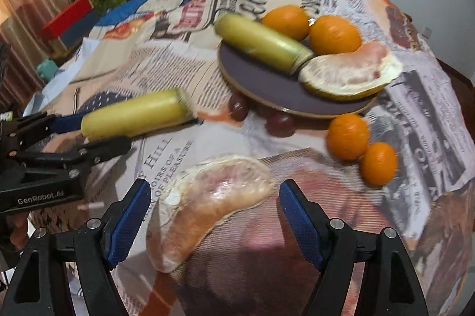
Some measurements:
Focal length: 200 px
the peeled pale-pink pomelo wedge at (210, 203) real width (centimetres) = 4.2
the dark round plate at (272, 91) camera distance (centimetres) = 19.0
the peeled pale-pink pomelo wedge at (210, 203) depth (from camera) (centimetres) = 12.9
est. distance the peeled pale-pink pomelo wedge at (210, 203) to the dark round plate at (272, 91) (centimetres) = 12.1
